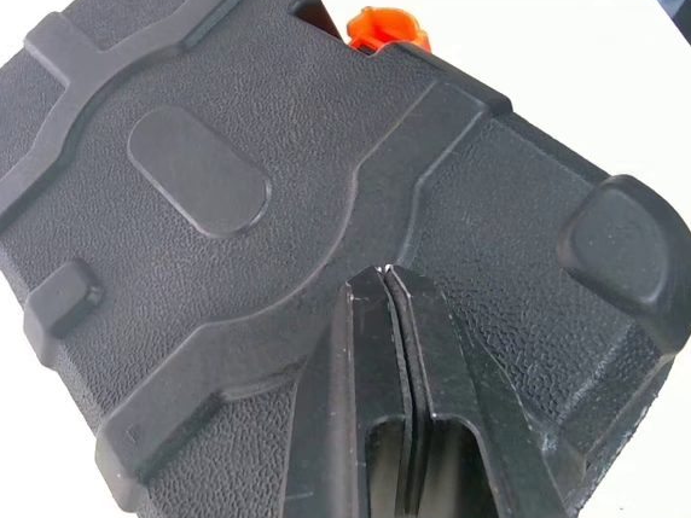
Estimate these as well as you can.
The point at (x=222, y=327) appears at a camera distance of 12.1 centimeters.
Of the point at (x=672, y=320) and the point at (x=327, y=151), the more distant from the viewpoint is the point at (x=327, y=151).
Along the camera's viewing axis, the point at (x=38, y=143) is 17.4 centimeters out.
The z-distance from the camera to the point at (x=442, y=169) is 12.3 centimeters.
